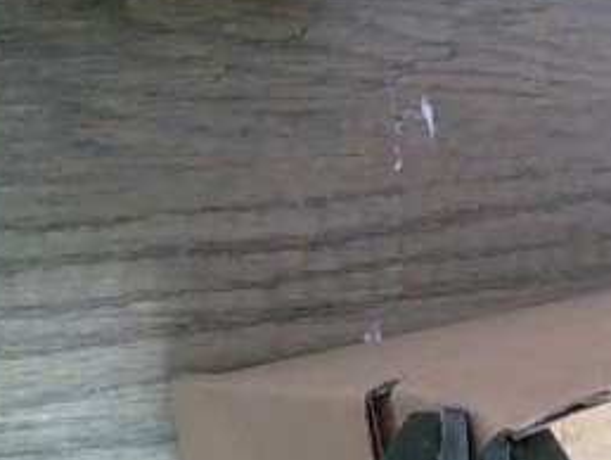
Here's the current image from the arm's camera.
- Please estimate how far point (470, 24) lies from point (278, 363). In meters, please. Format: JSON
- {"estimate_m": 0.114}
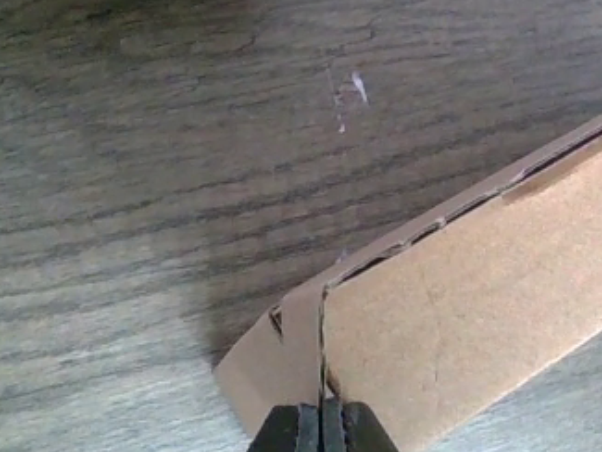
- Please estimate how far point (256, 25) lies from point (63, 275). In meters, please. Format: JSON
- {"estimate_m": 0.108}
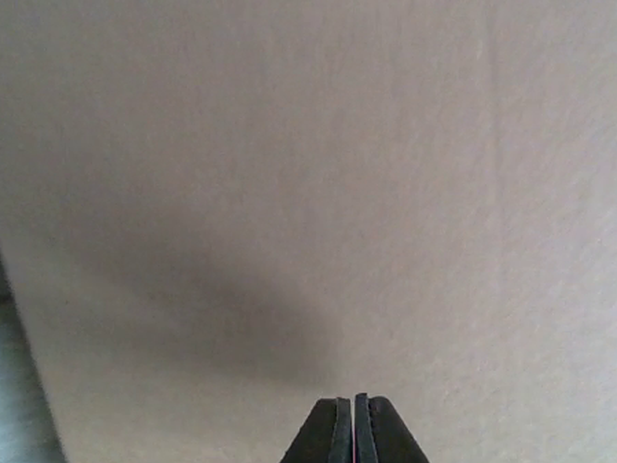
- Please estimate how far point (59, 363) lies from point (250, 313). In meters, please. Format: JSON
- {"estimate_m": 0.044}
